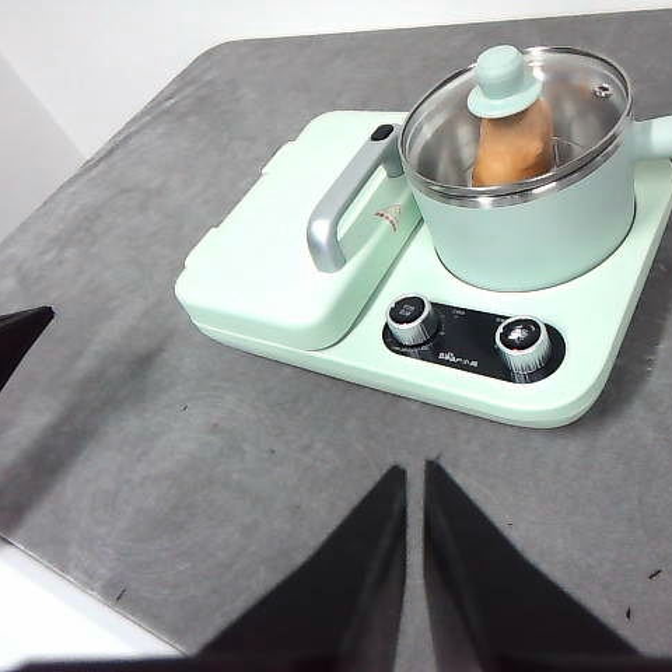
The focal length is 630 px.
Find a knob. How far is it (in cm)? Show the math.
Pixel: (410, 314)
Edge pixels: (400, 297), (423, 342)
Size in the image = sqrt((423 - 400)**2 + (342 - 297)**2) = 51 px
Physical size ~ 3.7 cm
Distance = focal length * physical size / size in the image = 630 * 3.7 / 51 = 45.7 cm
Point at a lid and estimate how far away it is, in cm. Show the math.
Pixel: (585, 90)
Edge pixels: (405, 126), (623, 126)
Size in the image = 623 - 405 = 218 px
Physical size ~ 15.3 cm
Distance = focal length * physical size / size in the image = 630 * 15.3 / 218 = 44.2 cm
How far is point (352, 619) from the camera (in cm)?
7.2
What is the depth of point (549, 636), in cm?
6.9
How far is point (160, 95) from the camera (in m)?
1.011
